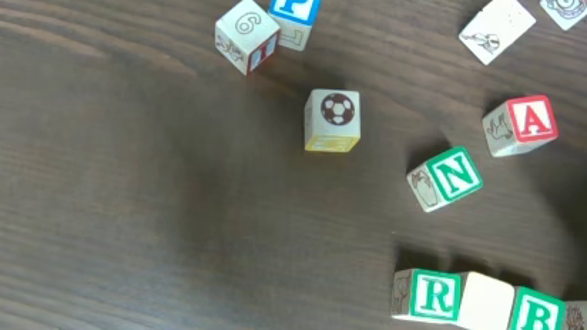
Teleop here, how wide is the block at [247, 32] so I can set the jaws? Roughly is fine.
4 cm
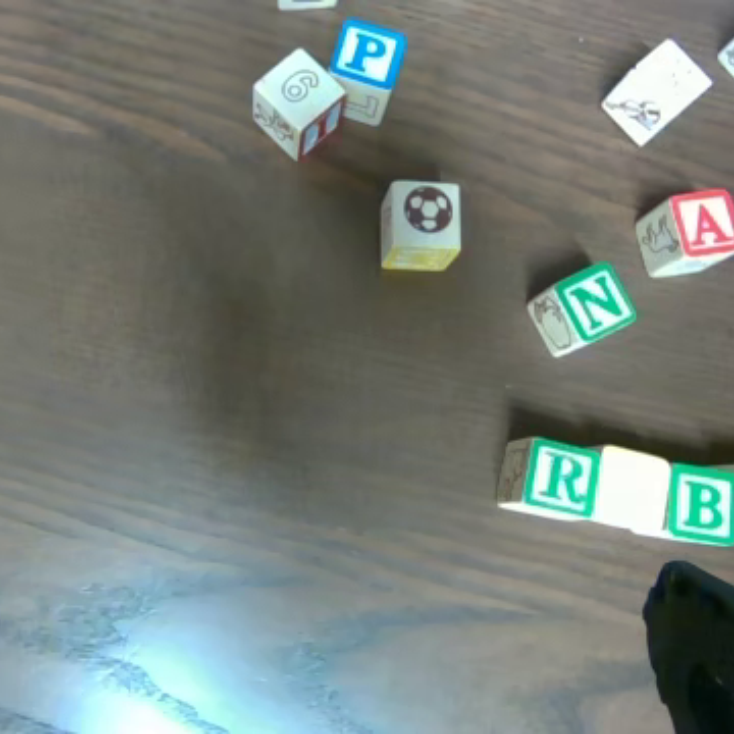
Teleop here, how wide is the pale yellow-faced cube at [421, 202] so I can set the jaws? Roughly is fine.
3 cm
